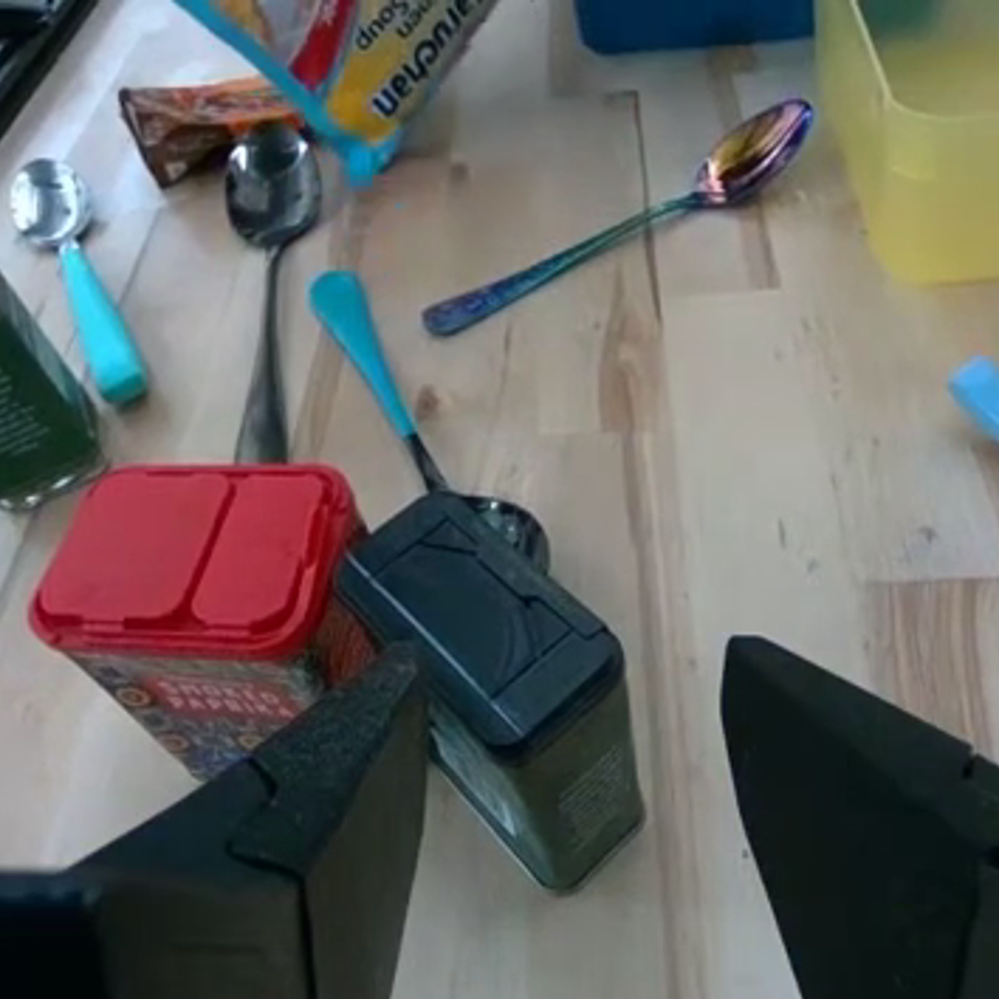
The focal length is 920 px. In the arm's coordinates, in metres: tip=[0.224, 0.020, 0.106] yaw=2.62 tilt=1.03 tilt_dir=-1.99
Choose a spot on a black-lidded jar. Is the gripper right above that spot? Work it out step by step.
Black-lidded jar: at (500, 692)
Going straight down, the gripper lands at: (638, 940)
Offset right in the image ≈ -0.017 m
Offset up in the image ≈ 0.021 m
Image right, in the arm's axes = (cos(yaw), sin(yaw)) = (cos(2.62), sin(2.62)) = (-0.867, 0.498)
Image up, in the arm's axes = (-sin(yaw), cos(yaw)) = (-0.498, -0.867)
Move = offset right × image right + offset up × image up = -0.017 × (-0.867, 0.498) + 0.021 × (-0.498, -0.867) = (0.004, -0.027) m
New position = tip + move = (0.224, 0.020) + (0.004, -0.027) = (0.228, -0.007) m
Length of the move = √(0.004² + (-0.027)²) = 0.027 m
Lined up (within 0.02 m)? 0.027 ≥ 0.02, so no
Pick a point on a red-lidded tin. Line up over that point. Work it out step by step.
Red-lidded tin: at (196, 610)
Going straight down, the gripper lands at: (638, 940)
Offset right in the image ≈ -0.079 m
Offset up in the image ≈ 0.045 m
Image right, in the arm's axes = (cos(yaw), sin(yaw)) = (cos(2.62), sin(2.62)) = (-0.867, 0.498)
Image up, in the arm's axes = (-sin(yaw), cos(yaw)) = (-0.498, -0.867)
Move = offset right × image right + offset up × image up = -0.079 × (-0.867, 0.498) + 0.045 × (-0.498, -0.867) = (0.046, -0.078) m
New position = tip + move = (0.224, 0.020) + (0.046, -0.078) = (0.270, -0.058) m
Length of the move = √(0.046² + (-0.078)²) = 0.091 m
Lined up already (within 0.02 m)? 0.091 ≥ 0.02, so no
